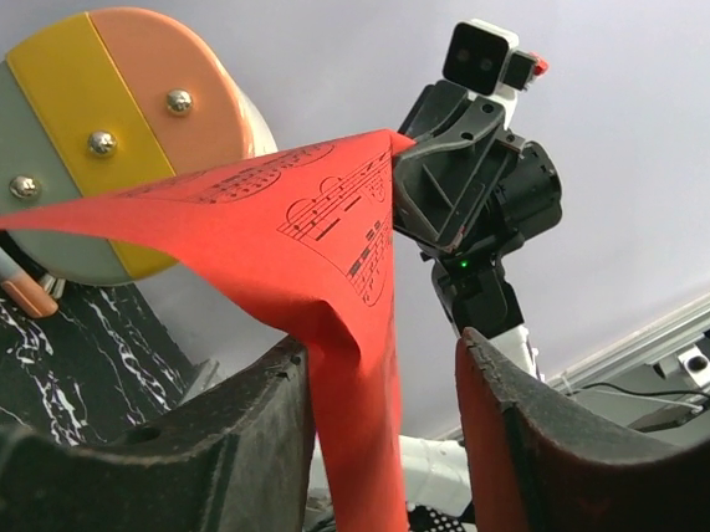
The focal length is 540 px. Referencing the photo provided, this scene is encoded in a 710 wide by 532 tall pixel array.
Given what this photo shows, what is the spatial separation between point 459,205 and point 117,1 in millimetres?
583

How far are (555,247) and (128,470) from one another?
0.781 metres

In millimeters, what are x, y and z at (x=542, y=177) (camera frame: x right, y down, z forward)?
(148, -70, 414)

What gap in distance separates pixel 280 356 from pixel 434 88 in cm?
27.8

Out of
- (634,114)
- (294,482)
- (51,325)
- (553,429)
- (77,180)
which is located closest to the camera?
(553,429)

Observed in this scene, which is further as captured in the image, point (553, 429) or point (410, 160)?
point (410, 160)

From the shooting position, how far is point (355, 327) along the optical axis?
126 mm

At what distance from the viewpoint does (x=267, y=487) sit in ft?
0.268

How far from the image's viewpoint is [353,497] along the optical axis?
135 mm

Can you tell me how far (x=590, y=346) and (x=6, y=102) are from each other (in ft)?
2.565

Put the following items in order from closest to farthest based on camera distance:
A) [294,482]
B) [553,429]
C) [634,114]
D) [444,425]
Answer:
[553,429] < [294,482] < [634,114] < [444,425]

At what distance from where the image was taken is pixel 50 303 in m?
0.491

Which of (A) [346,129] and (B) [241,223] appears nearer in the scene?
(B) [241,223]

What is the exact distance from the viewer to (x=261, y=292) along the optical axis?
0.115m

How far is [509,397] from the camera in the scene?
89 millimetres

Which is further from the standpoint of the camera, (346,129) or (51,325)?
(346,129)

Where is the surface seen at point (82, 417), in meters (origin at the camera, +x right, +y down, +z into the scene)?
(-0.237, 0.132, 0.486)

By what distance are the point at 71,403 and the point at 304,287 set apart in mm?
446

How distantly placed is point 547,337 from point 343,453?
72.9 cm

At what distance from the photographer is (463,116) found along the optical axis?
334mm

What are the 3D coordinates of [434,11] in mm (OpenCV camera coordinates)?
(105, -331, 695)

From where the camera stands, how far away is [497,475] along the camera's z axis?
0.079m

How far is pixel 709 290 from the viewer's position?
0.792 m
